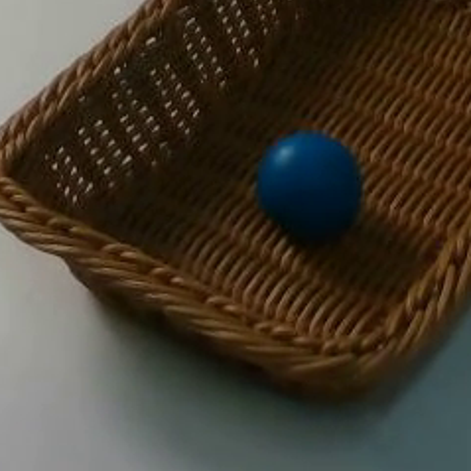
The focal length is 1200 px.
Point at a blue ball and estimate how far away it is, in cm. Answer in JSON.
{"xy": [310, 176], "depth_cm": 47.6}
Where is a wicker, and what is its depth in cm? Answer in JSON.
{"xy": [428, 12], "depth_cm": 59.7}
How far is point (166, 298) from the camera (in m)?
0.42
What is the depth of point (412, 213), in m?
0.51
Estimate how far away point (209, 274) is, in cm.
49.1
